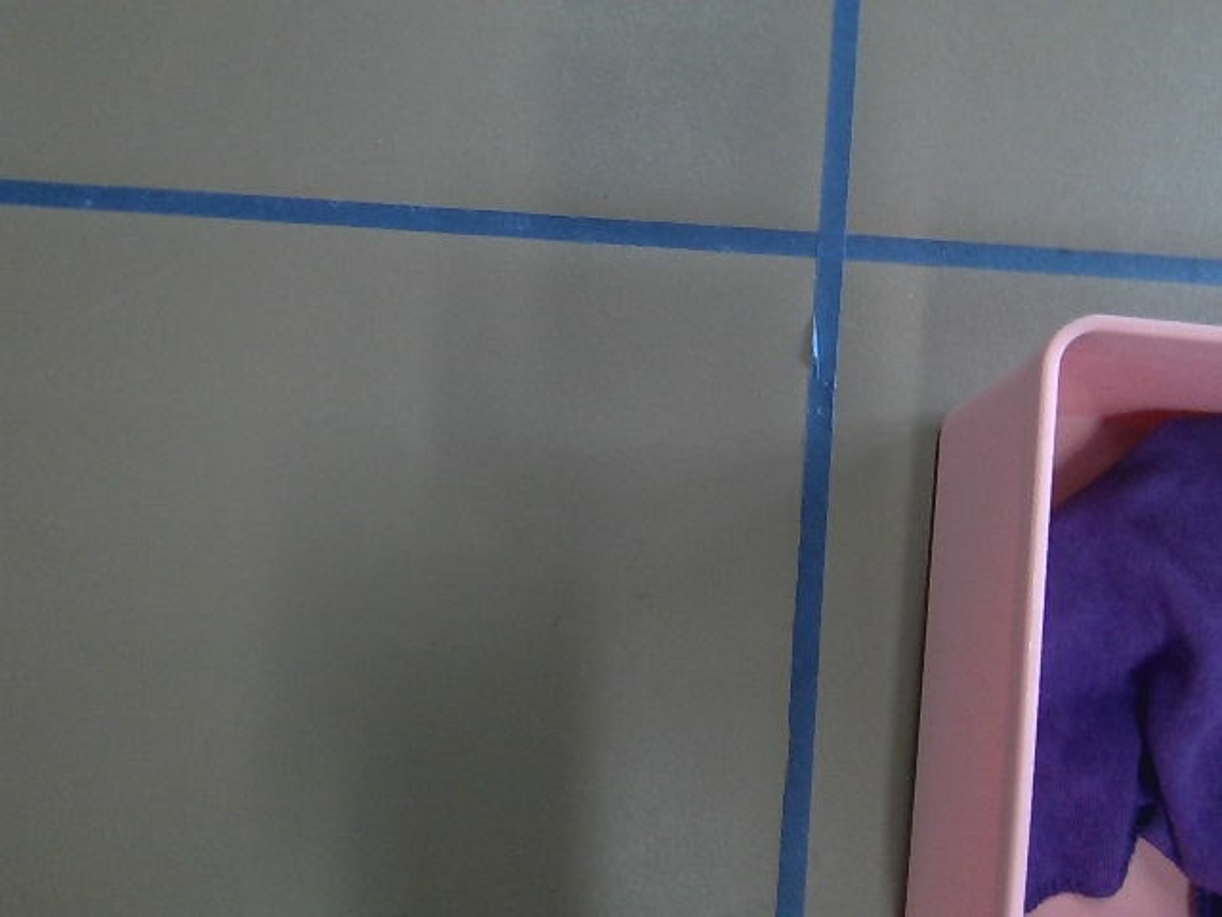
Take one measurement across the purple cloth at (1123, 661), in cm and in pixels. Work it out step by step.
Real span: about 14.9 cm
Edges: (1123, 459), (1123, 879)
Apparent span = 879 - 459 = 420 px
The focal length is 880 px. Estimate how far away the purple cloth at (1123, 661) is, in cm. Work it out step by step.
Distance from the camera = focal length * real span / apparent span = 880 * 14.9 / 420 = 31.2 cm
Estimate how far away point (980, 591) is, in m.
0.272
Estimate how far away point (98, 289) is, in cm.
34.4
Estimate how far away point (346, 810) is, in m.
0.328
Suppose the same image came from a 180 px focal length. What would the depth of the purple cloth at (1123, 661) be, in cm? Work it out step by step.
Distance from the camera = focal length * real span / apparent span = 180 * 14.9 / 420 = 6.4 cm
